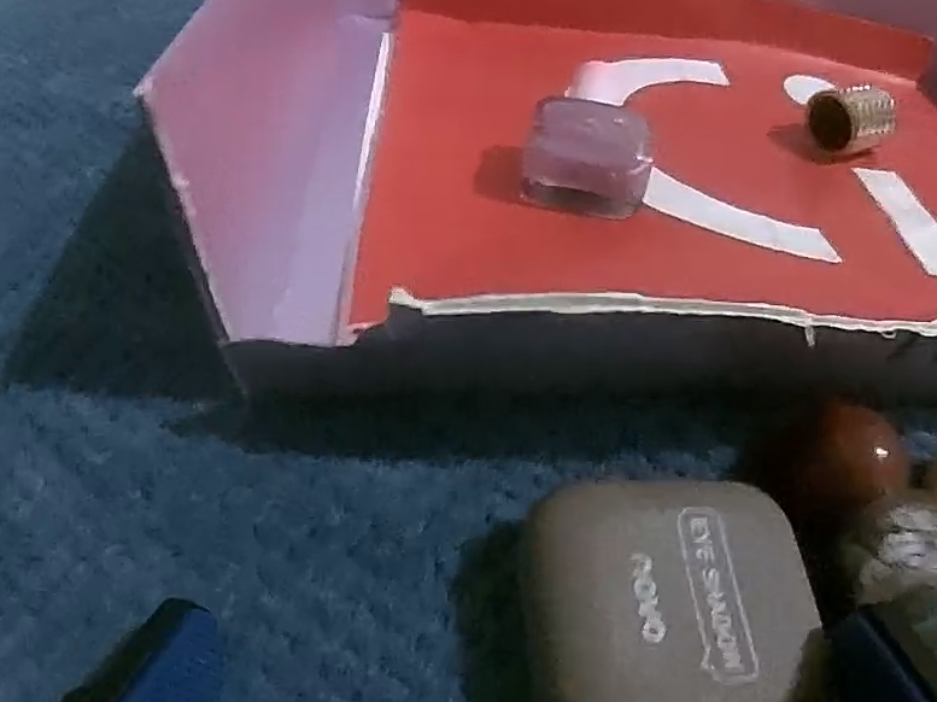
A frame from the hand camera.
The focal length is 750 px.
Which way should a wrist camera swing, left or right, to re-center its view from the lilac nail polish bottle at x=586, y=158 to the gold studded cylinder at x=854, y=120? Right
Moving a pointer rightward across the image, is the lilac nail polish bottle at x=586, y=158 reached after the gold studded cylinder at x=854, y=120? No
